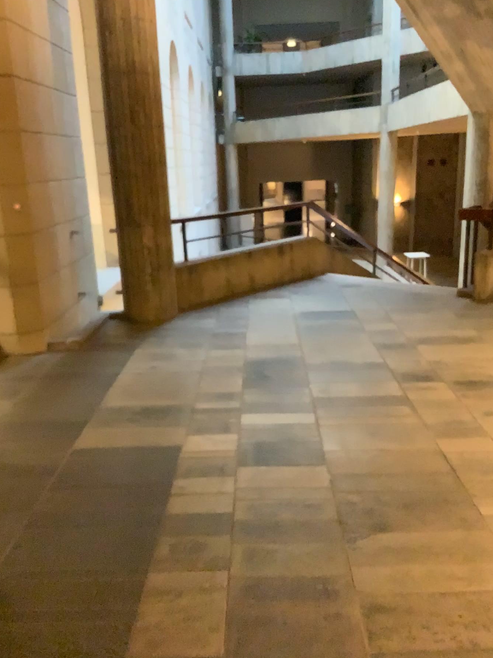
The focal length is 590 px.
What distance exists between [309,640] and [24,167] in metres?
4.06

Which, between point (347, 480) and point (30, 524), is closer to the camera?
point (30, 524)

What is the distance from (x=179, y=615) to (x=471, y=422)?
206cm

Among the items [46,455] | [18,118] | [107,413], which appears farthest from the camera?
[18,118]

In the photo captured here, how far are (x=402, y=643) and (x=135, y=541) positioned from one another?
1099 mm

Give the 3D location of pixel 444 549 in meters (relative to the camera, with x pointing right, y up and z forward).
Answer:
(0.77, -0.86, 2.32)

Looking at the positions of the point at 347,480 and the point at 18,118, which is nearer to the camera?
the point at 347,480

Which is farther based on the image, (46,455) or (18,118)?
(18,118)

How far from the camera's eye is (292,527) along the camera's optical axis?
250 cm

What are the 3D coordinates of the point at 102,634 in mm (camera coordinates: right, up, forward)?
(-473, -1002, 1967)

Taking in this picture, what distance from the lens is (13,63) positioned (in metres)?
4.50

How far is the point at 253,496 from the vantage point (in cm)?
273

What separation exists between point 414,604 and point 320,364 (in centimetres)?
243

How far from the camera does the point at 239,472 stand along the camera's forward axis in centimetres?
294

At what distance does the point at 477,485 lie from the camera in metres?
2.72

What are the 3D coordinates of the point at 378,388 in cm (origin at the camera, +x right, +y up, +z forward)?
(87, -39, 390)

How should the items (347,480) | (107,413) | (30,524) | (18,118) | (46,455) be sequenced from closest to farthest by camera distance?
(30,524), (347,480), (46,455), (107,413), (18,118)

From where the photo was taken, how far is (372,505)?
8.61 feet

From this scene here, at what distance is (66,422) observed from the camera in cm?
357

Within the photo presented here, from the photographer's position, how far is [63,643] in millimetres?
1947

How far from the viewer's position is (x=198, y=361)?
14.8ft

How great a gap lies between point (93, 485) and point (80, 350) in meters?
2.13

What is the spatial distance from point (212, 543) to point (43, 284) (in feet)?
10.7
